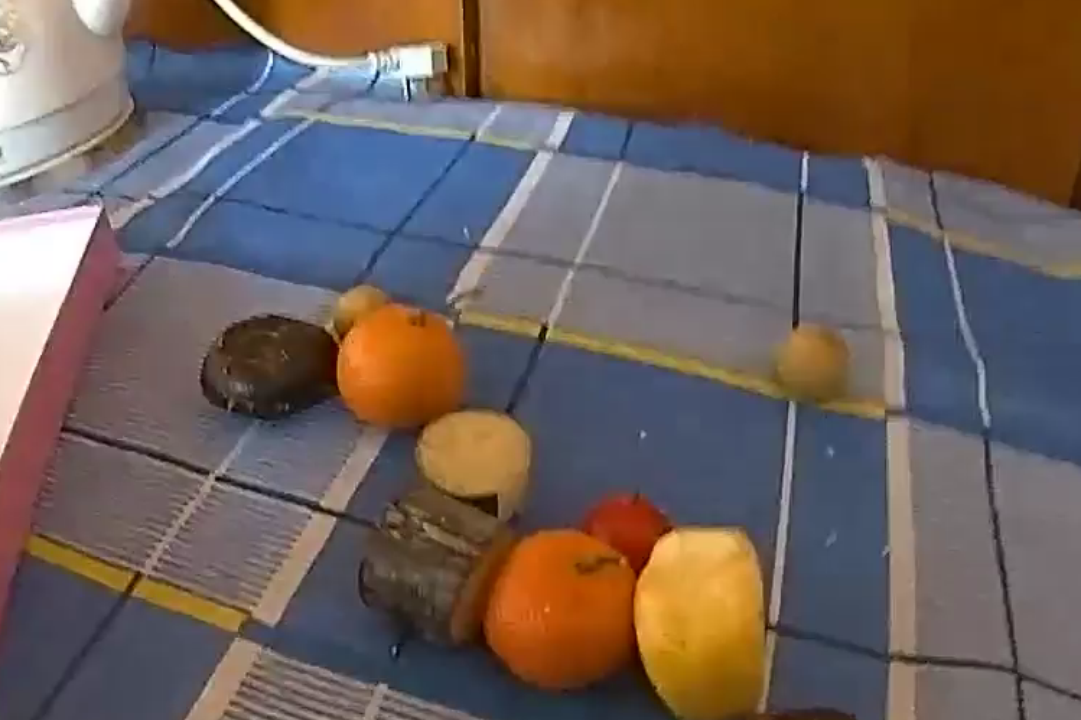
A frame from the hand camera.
<question>Which direction in the image, down or up, should the small tan fruit @ [811, 358] be moved toward the small red fruit @ [627, 528]?</question>
<answer>down</answer>
<question>How far should the small red fruit @ [627, 528] move left/right, up/down and forward/back, in the camera's frame, to reach where the dark round fruit @ [267, 365] is? Roughly is fine.</question>
<answer>106 mm to the left, 50 mm up, 46 mm forward</answer>
<question>Keeping the small tan fruit @ [811, 358] where it is, which way must the dark round fruit @ [267, 365] be moved to reach it, right or left?</question>
<answer>right</answer>
<question>The dark round fruit @ [267, 365] wider than 80 mm? (yes/no)</question>
<answer>no</answer>
